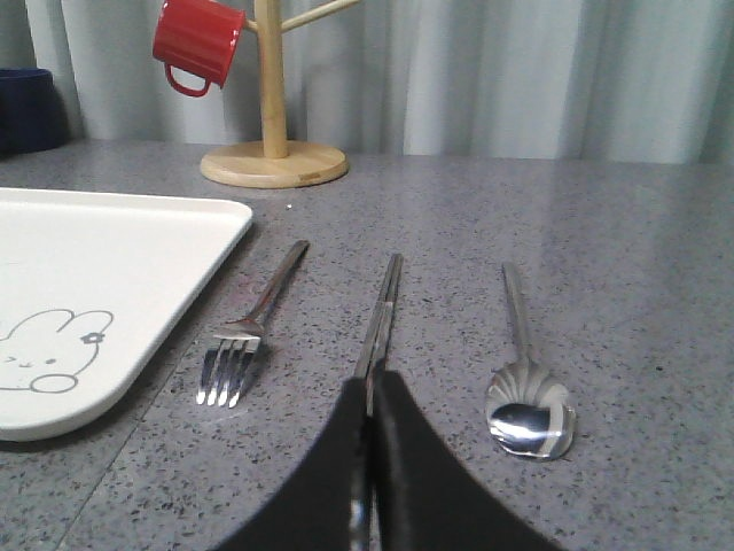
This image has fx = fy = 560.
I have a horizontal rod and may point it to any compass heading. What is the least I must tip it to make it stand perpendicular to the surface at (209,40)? 4°.
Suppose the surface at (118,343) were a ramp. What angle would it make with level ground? 1°.
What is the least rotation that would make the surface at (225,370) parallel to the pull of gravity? 62°.
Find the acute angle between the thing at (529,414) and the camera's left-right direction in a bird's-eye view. 79°.
